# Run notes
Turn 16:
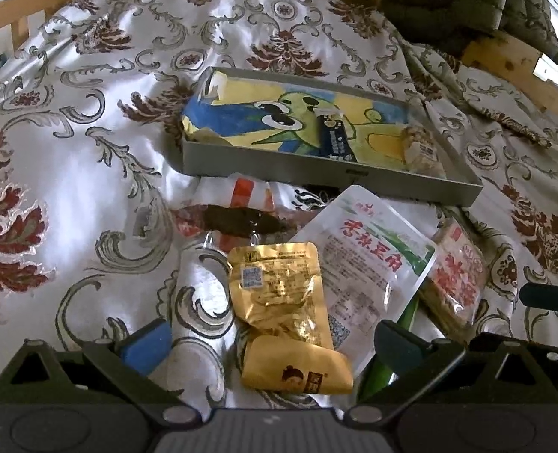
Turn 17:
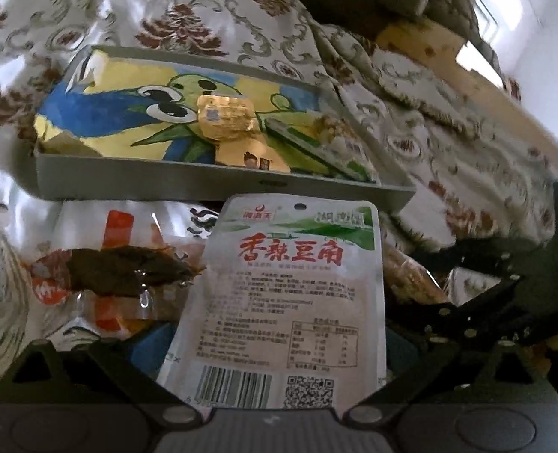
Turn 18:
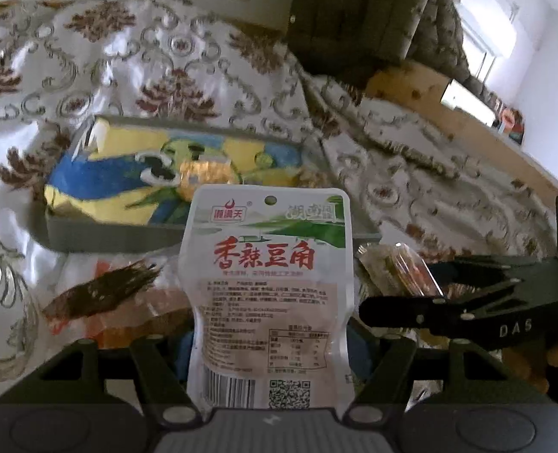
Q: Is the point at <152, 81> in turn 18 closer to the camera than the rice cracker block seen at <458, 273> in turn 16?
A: no
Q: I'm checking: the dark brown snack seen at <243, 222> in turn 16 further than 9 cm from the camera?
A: yes
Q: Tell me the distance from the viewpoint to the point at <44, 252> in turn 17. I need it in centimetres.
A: 13.7 cm
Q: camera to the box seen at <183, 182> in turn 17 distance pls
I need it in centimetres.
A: 20.5 cm
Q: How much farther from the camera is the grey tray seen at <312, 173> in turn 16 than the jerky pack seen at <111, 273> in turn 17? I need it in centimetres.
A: 16.9 cm
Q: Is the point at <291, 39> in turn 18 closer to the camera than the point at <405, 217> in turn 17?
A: no
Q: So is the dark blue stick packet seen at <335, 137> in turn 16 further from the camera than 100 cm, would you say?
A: no
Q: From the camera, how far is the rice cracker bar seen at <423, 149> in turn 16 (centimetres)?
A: 36.9 cm
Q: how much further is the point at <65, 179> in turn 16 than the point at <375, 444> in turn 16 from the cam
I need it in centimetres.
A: 15.3 cm
